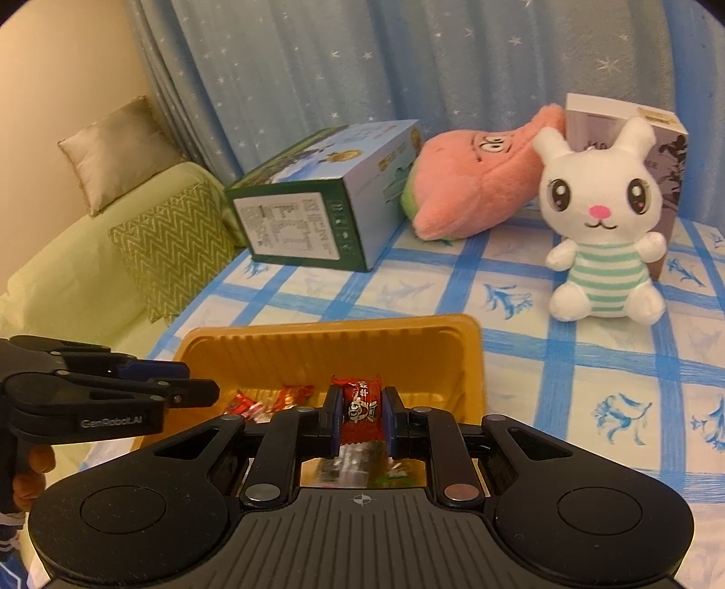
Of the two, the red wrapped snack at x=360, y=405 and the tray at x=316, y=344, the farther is the tray.
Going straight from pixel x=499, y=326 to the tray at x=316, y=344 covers 172 millimeters.
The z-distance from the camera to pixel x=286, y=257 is 461 millimeters.
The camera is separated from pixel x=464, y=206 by 336 millimeters.
